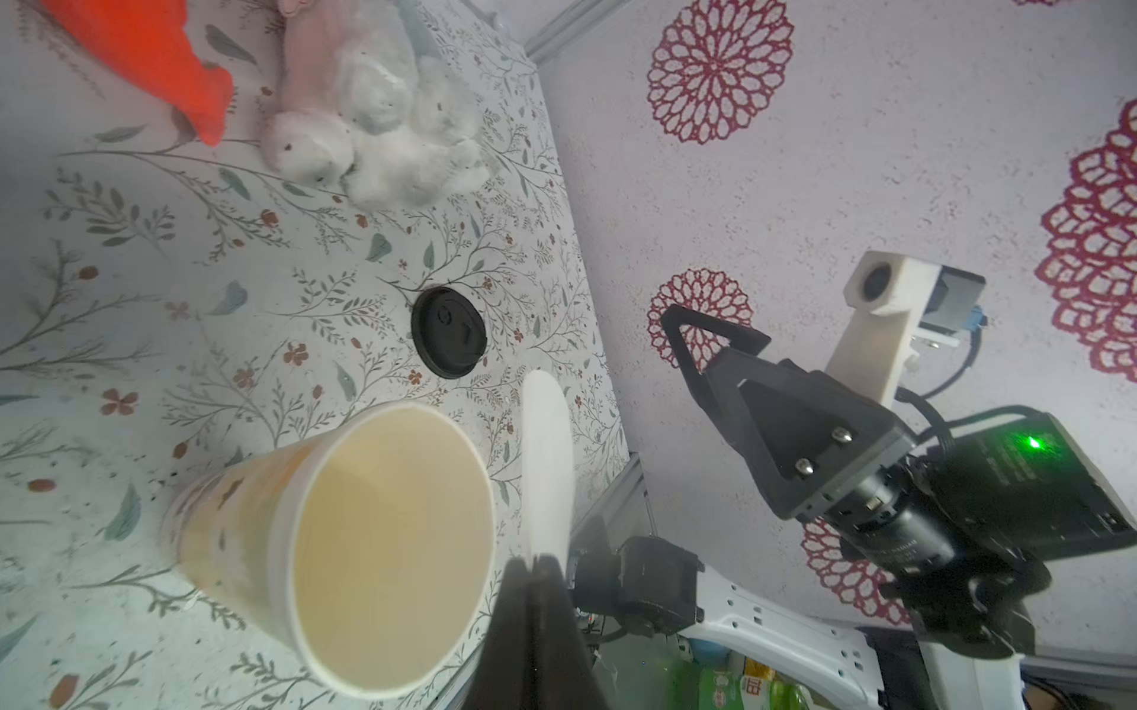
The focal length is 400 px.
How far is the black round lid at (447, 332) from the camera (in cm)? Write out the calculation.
Physical span ≈ 8.7 cm
Edges: (421, 294), (472, 368)
Span in the image = √((472 − 421)² + (368 − 294)²) = 90 px
Distance from the camera = focal length × physical span ÷ span in the image = 400 × 8.7 ÷ 90 = 38.7 cm
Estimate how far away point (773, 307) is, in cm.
62.7
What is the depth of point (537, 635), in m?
0.070
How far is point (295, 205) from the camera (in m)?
0.310
